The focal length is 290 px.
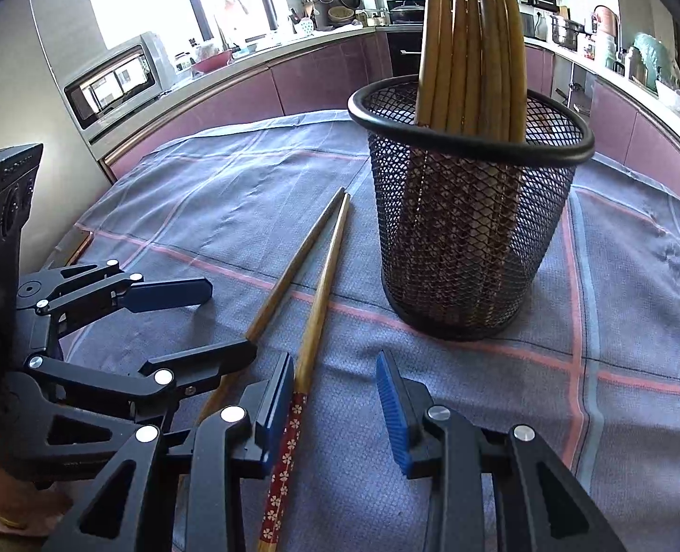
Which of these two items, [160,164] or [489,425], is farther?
[160,164]

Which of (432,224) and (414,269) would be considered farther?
(414,269)

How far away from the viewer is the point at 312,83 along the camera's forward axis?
115.3 cm

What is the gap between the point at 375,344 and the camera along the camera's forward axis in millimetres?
132

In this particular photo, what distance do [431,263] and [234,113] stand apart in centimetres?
95.1

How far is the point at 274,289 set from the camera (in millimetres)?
160

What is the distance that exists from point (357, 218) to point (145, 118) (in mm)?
696

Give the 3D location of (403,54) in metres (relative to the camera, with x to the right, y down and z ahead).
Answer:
(0.480, -1.649, 1.656)

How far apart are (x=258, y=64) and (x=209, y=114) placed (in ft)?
1.03

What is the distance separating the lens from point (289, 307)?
0.509 feet

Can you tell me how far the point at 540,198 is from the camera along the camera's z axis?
0.07 m

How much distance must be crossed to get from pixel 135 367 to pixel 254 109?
98.9 centimetres

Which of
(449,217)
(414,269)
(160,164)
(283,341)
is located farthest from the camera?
(160,164)

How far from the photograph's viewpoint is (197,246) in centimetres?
20.5

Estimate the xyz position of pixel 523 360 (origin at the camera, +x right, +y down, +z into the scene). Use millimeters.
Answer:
(85, 38, 110)

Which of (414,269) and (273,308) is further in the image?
(273,308)

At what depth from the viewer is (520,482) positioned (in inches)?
1.80

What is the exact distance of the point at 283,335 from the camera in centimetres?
14.4

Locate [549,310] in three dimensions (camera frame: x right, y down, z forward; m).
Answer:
(0.110, 0.017, 0.122)

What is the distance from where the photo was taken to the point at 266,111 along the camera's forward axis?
3.067ft

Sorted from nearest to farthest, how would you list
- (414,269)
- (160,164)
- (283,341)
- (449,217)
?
(449,217) < (414,269) < (283,341) < (160,164)

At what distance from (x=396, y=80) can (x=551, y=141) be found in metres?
0.07

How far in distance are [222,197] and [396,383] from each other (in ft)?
0.74
